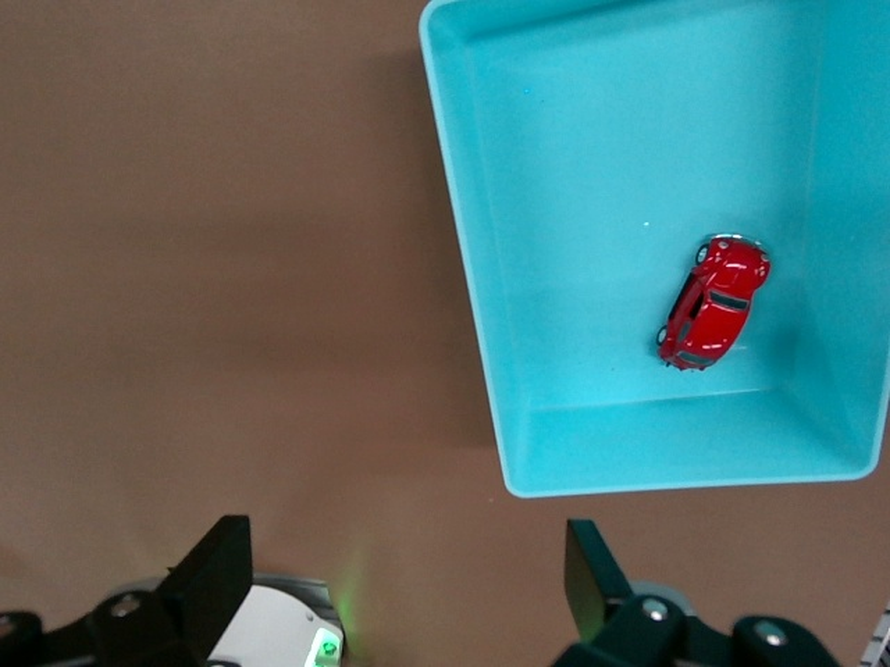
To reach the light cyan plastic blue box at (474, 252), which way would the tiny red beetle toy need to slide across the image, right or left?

left

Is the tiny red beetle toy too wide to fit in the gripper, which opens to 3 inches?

No

